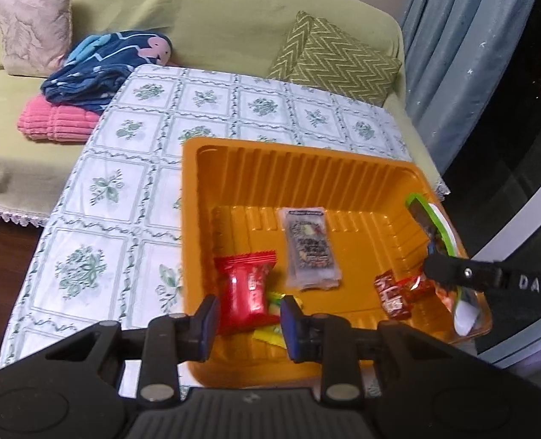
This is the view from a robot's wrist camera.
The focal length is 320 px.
The range from the camera to the blue blanket at <110, 66> is 691 millimetres.
How much farther the green-covered sofa at <216, 10> is than the yellow-green wrapper at <271, 330> from the camera: 698 millimetres.
Seen from the camera, the beige cushion at <34, 28> lies at a depth of 762 millimetres.
The camera sees the zigzag cushion at <336, 57> at a depth of 938 millimetres.
Of the orange plastic tray at <301, 164> and the red snack packet at <249, 287>, the one farther from the camera is the orange plastic tray.
The pink towel at <54, 122> appears at a camera distance of 715 millimetres.
A straight line from the beige cushion at <34, 28> to the orange plastic tray at <301, 164> would be 1194 millimetres long.
From the yellow-green wrapper at <271, 330> to point <453, 354> it is 186 millimetres.
